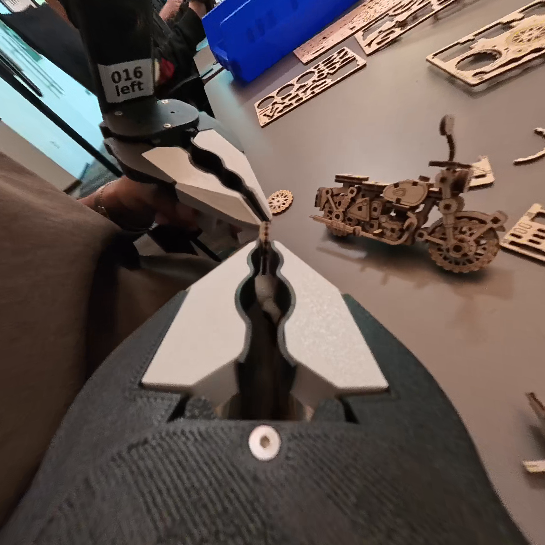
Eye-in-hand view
For this image, is pixel (483,416) less than 8 cm away from the camera? Answer in JSON. -> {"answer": false}
Is it pixel (158,365) or pixel (219,111) that's closer to the camera? Answer in JSON. -> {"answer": "pixel (158,365)"}
How far is pixel (158,365) to pixel (520,351)? Measure in cm. Answer in JSON. -> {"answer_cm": 17.5}
How far is pixel (362,285) from me, looking through this camera? Measure in cm. Answer in JSON. -> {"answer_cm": 19.5}
What's the distance to pixel (86,232) from the camera position? Measure in cm. Answer in JSON. -> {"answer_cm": 19.9}
Work out which of pixel (235,345) and pixel (520,351) is closer to the camera. Answer in JSON. -> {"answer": "pixel (235,345)"}
Length of the straight line joining pixel (362,285) and pixel (86,232)? Measure in cm. Answer in JSON. -> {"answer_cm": 21.9}
